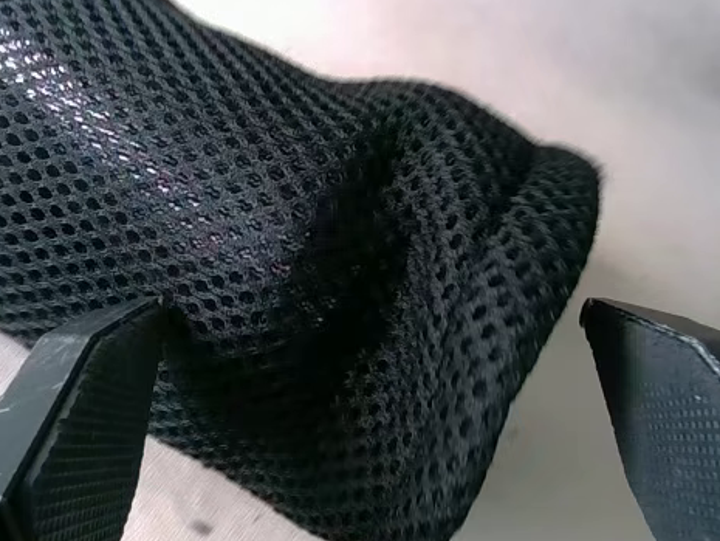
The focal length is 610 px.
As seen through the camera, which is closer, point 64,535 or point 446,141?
point 64,535

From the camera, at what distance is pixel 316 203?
98 mm

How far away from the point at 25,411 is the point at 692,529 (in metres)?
0.078

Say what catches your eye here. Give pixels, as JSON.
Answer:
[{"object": "black mesh bag", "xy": [76, 98]}]

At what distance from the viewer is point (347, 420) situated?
97mm

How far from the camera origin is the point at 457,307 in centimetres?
9.2

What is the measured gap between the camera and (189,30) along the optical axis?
114 mm

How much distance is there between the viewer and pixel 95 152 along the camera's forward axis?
103 mm

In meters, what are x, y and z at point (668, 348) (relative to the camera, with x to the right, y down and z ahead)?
(0.039, 0.010, 0.079)

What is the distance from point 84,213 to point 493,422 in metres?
0.075

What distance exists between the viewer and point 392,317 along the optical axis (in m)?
0.099

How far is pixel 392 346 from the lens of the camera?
98mm

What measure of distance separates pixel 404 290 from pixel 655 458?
42mm

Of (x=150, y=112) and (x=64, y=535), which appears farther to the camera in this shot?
(x=150, y=112)

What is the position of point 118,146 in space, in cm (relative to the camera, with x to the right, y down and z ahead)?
(-4.2, -2.1, 10.3)

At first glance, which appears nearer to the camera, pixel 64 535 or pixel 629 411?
pixel 64 535

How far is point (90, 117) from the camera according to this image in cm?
10.4
